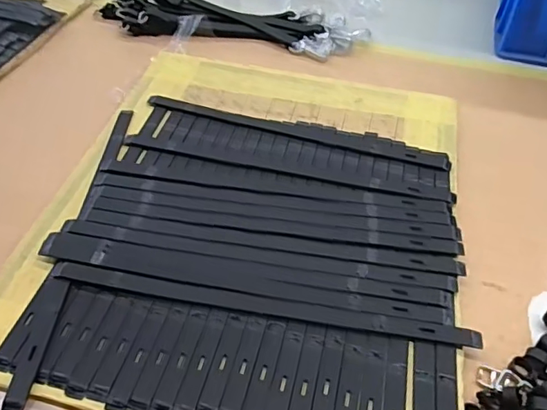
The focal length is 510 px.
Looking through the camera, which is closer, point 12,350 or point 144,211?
point 12,350

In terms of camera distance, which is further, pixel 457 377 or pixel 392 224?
pixel 392 224

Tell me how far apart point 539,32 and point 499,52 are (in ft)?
0.18

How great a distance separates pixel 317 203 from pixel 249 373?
19.2 cm

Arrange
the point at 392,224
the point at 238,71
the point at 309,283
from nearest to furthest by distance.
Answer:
1. the point at 309,283
2. the point at 392,224
3. the point at 238,71

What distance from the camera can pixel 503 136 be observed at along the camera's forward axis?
1.954 feet

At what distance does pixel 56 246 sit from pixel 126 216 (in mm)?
67

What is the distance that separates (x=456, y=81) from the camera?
2.226ft

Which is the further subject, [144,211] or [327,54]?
[327,54]

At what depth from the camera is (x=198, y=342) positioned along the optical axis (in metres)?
0.40

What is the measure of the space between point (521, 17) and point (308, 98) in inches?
12.59

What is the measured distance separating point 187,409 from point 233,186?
0.23m

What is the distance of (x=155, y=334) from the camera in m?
0.41

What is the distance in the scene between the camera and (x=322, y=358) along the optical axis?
0.39 meters

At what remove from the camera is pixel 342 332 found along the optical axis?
1.341 ft

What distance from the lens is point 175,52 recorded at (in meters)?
0.72

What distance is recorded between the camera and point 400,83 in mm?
685

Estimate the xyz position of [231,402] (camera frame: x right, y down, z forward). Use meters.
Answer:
(-0.030, 0.142, 0.369)

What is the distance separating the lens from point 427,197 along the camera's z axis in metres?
0.52

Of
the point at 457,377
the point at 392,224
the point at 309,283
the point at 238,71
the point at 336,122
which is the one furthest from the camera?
the point at 238,71

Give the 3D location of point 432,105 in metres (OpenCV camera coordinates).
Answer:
(0.195, -0.123, 0.629)

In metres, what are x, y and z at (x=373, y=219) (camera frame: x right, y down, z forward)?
(0.097, 0.014, 0.494)

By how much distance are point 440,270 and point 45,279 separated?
0.34m
